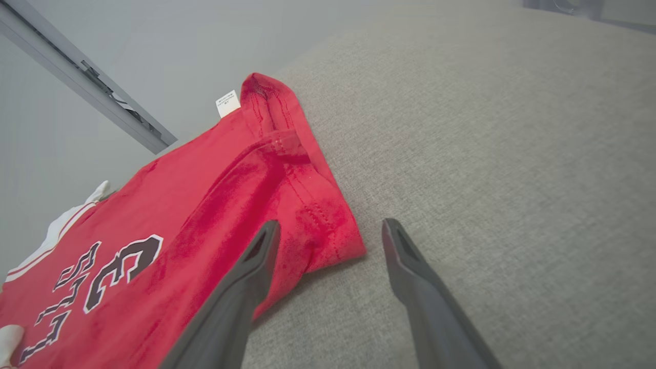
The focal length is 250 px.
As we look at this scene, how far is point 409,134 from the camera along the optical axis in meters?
0.14

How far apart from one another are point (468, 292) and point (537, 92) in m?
0.11

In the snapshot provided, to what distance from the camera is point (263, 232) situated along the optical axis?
9.5 cm

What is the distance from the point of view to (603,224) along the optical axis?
0.268 feet

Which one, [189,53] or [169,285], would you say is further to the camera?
[189,53]

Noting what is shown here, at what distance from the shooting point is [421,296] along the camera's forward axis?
7.0cm

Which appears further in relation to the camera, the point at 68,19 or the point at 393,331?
the point at 68,19

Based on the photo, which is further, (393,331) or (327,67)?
(327,67)

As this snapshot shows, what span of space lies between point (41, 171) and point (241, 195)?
0.76 m

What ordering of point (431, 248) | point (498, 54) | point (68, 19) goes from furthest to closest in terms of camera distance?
point (68, 19), point (498, 54), point (431, 248)

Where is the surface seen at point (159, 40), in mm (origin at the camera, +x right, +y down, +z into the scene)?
(-330, -324, 486)

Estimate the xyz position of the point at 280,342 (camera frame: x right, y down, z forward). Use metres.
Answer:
(-0.020, 0.058, 0.106)

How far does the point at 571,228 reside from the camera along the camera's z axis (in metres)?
0.09

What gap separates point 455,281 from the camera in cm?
9.3

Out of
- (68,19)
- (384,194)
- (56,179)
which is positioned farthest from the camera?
(56,179)

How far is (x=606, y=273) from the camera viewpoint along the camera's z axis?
7.5cm

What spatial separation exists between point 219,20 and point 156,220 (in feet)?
1.57

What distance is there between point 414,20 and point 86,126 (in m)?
0.68

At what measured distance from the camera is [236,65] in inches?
21.71

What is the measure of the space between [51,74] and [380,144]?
2.244 ft

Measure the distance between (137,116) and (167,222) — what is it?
53.0cm

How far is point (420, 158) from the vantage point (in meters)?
0.13

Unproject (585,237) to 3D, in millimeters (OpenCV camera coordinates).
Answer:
(88, 11, 83)
